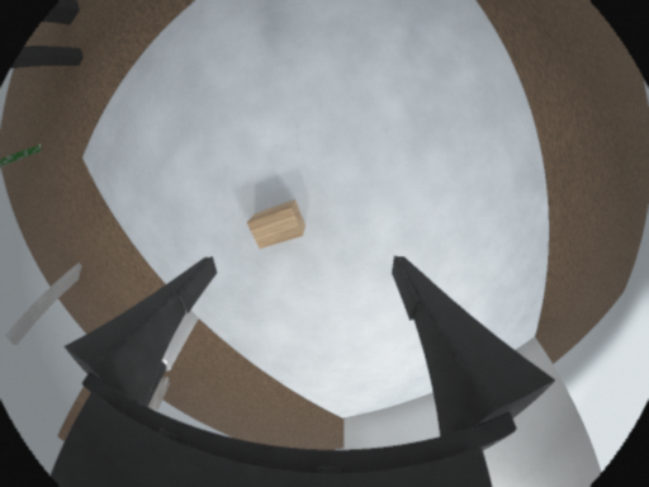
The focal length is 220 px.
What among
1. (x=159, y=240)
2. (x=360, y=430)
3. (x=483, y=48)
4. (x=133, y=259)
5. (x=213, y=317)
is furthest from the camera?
(x=133, y=259)

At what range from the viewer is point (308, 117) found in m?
0.163

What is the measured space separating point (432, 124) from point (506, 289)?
0.252m

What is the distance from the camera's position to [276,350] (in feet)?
0.986

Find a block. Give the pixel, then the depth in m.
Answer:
(276, 225), 0.184 m

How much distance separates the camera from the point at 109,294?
1.358 m

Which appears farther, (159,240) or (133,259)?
(133,259)

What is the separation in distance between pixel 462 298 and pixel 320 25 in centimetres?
33.6

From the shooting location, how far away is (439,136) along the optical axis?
6.46 inches

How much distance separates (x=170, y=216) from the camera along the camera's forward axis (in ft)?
0.677

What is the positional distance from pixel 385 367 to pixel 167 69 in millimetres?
488

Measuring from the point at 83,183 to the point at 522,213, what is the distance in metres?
2.123

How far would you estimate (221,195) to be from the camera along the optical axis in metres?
0.196

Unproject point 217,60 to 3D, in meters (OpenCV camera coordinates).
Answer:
(-0.095, -0.163, 0.135)

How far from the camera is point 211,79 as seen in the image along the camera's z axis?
144 millimetres

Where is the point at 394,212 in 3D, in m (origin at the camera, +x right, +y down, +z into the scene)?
(0.065, -0.029, 0.199)

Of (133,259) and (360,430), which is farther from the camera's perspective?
(133,259)

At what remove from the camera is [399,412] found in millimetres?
401
